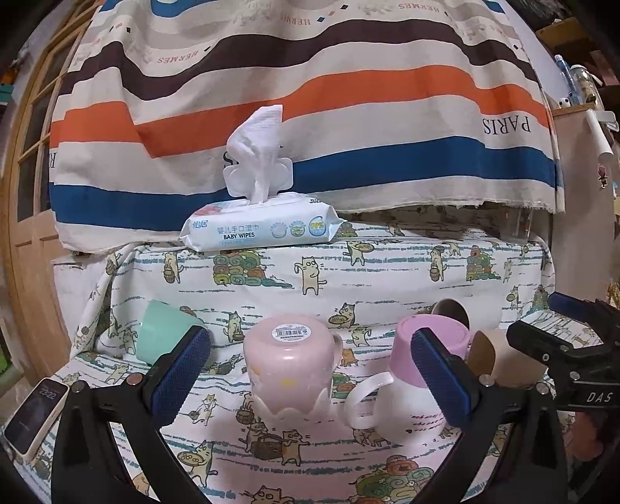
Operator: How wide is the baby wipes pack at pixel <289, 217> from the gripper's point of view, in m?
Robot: 0.06 m
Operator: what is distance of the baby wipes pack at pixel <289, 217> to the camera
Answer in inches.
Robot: 12 in
